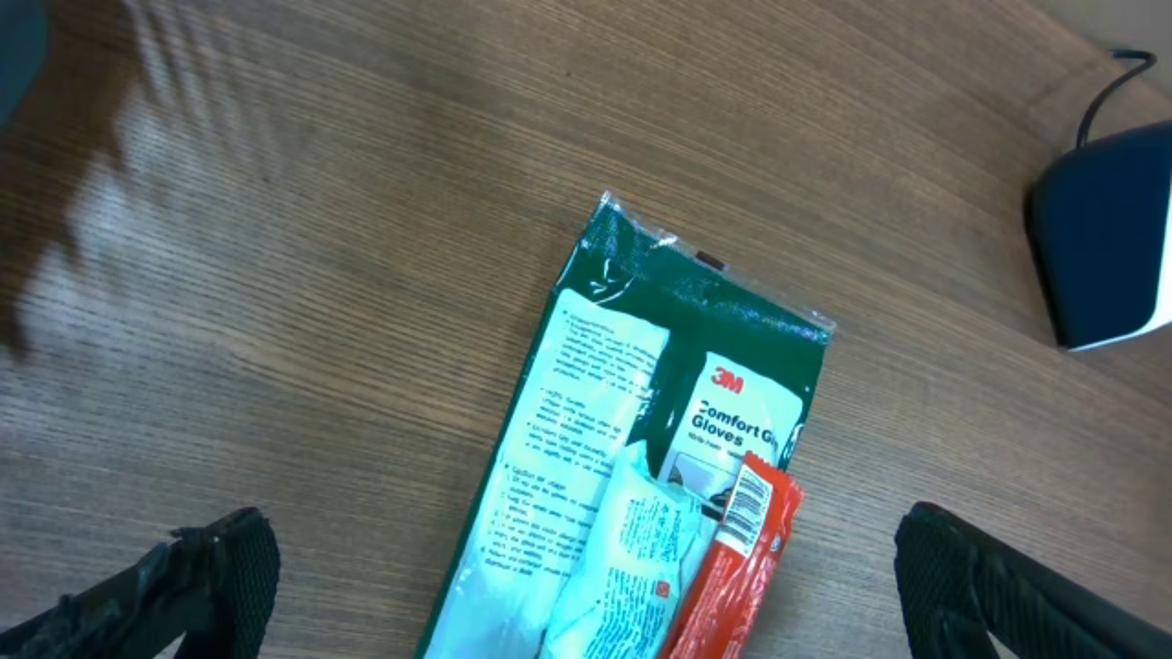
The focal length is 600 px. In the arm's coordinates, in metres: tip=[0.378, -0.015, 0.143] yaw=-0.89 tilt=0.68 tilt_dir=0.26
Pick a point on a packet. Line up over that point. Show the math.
Packet: pixel (709, 630)
Going straight down, the gripper lands at: (462, 470)
Gap right in the image ≈ 0.086 m
Gap up in the image ≈ -0.056 m
Image right, in the arm's axes = (cos(yaw), sin(yaw)) = (cos(-0.89), sin(-0.89)) = (0.629, -0.777)
Image up, in the arm's axes = (-sin(yaw), cos(yaw)) = (0.777, 0.629)
Move = gap right * image right + gap up * image up = 0.086 * (0.629, -0.777) + (-0.056) * (0.777, 0.629) = (0.011, -0.102) m
New position = tip + move = (0.378, -0.015) + (0.011, -0.102) = (0.389, -0.117) m
Length of the move = sqrt(0.011^2 + (-0.102)^2) = 0.103 m
Lined up before the move (within 0.02 m)? 0.103 >= 0.02, so no
